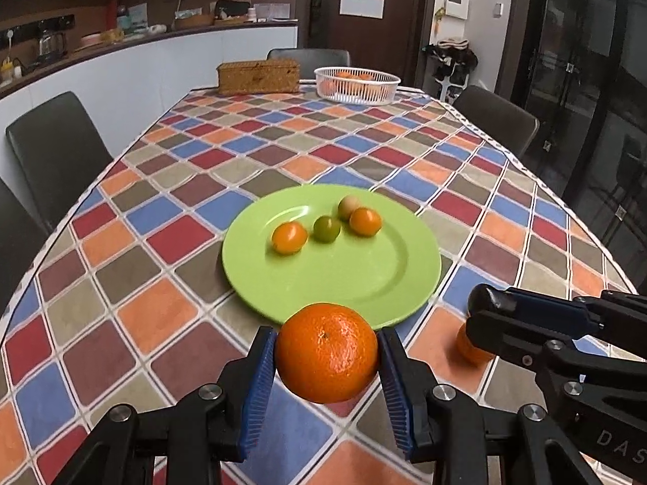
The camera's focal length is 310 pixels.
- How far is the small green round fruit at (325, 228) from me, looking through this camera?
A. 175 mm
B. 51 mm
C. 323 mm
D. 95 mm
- C
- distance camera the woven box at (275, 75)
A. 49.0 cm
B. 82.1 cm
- B
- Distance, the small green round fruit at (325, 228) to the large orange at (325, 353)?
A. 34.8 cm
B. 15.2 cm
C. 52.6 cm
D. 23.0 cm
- D
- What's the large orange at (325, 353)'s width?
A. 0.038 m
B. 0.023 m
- A
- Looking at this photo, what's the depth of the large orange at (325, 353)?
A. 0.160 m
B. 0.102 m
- B
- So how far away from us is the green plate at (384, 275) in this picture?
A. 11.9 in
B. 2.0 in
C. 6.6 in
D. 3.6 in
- A
